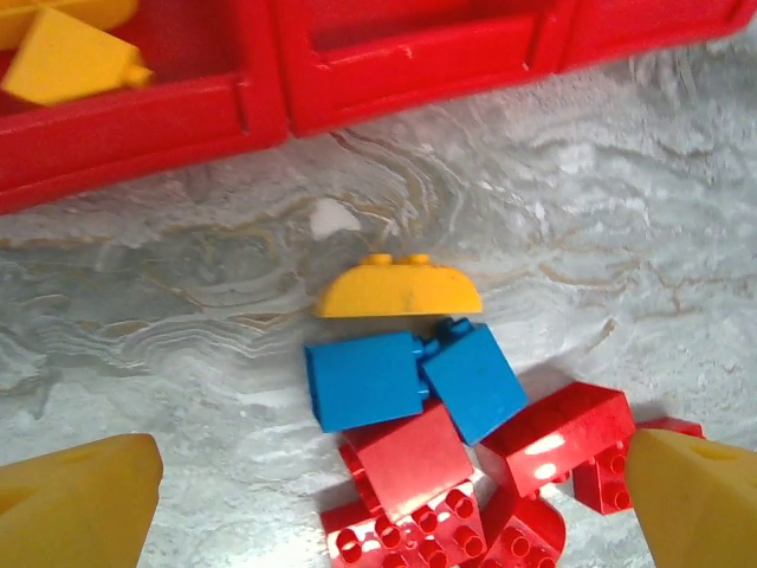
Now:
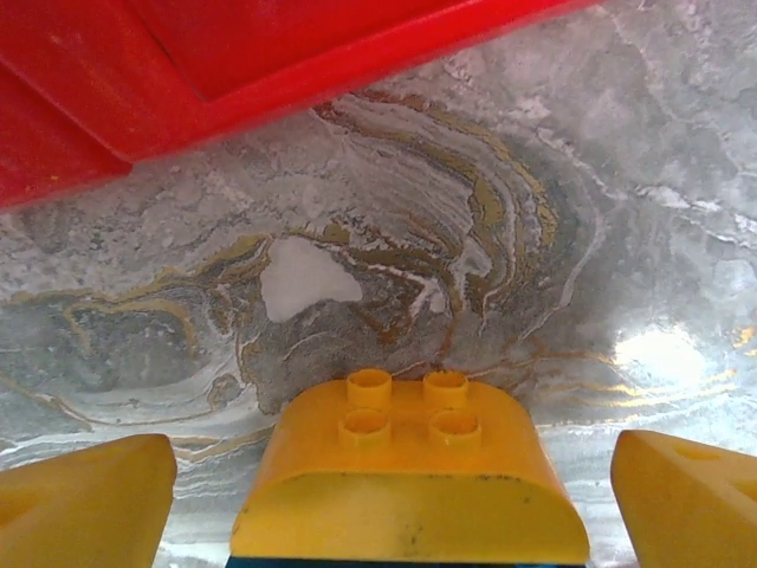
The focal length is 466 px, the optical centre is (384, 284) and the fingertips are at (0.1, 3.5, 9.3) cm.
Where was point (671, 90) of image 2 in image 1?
[476, 143]
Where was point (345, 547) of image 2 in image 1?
[379, 308]
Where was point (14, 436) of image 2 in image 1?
[149, 318]
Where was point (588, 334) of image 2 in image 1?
[463, 246]
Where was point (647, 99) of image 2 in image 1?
[469, 147]
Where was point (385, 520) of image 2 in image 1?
[397, 293]
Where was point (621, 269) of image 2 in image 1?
[472, 215]
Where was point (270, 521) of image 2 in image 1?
[344, 295]
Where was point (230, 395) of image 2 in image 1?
[289, 284]
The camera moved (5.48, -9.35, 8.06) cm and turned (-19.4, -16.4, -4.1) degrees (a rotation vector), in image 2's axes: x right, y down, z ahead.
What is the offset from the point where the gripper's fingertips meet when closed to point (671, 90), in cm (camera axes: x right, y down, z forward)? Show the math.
Match in image 1: (476, 143)
Lens distortion: small
With the camera's turn undone = (476, 143) rotated by (19.4, 16.4, 4.1) degrees = (685, -76)
Disparity in y = -76 - 90 = -166 px
Pixels from centre = -76 - 284 = -360 px
Depth = (focal length · move down - pixels from centre · move ahead) / disparity = (466 · (-9.35) - (-360) · 8.06) / (-166) = (-4357.1 - (-2901.6)) / (-166) = -1455.5 / (-166) = 8.8 cm
Right of the camera = (x - centre x) · depth / focal length = (671 - 384) · 8.8 / 466 = 5.4 cm
Down from the camera = (y - centre y) · depth / focal length = (90 - 284) · 8.8 / 466 = -3.7 cm
From the fingertips = (right, down, depth) - fingertips = (5.4, -3.7, 8.8) - (0.1, 3.5, 9.3) = (5.3, -7.2, -0.5) cm
Between the fingers? no
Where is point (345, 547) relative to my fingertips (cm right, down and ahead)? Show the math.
Match in image 1: (379, 308)
Lens distortion: small
With the camera's turn undone = (379, 308) rotated by (19.4, 16.4, 4.1) degrees = (524, 148)
Disparity in y = 148 - 547 = -399 px
Pixels from centre = 148 - 284 = -136 px
Depth = (focal length · move down - pixels from centre · move ahead) / disparity = (466 · (-9.35) - (-136) · 8.06) / (-399) = (-4357.1 - (-1096.16)) / (-399) = -3260.94 / (-399) = 8.2 cm
Right of the camera = (x - centre x) · depth / focal length = (345 - 384) · 8.2 / 466 = -0.7 cm
Down from the camera = (y - centre y) · depth / focal length = (547 - 284) · 8.2 / 466 = 4.6 cm
From the fingertips = (right, down, depth) - fingertips = (-0.7, 4.6, 8.2) - (0.1, 3.5, 9.3) = (-0.8, 1.1, -1.1) cm
Between the fingers? yes
